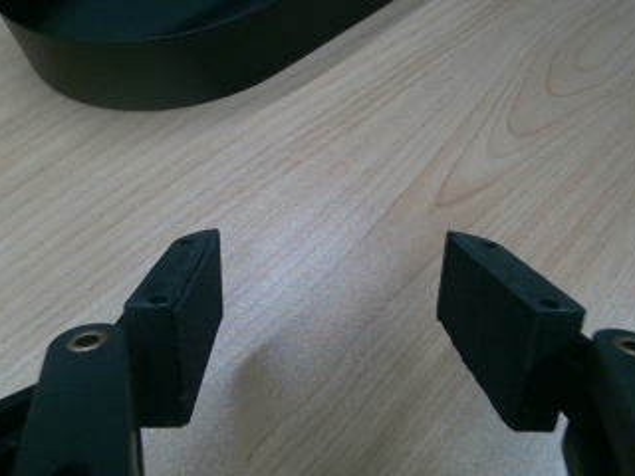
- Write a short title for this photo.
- Open gripper above a wooden surface
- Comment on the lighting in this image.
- The lighting is soft, with a pale, diffuse sheen reflecting off the surface near the middle.
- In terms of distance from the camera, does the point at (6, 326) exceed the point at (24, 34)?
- no
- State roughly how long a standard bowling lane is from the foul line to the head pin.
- A standard bowling lane is about 18 metres, or 60 feet, from the foul line to the head pin.
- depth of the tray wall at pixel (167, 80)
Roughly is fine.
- about 162 mm
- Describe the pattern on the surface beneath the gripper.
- The pale surface has a wood grain pattern of fine streaks and some curved, looping lines.
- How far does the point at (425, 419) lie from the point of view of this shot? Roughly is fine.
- about 111 mm
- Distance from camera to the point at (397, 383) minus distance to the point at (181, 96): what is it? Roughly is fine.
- about -54 mm
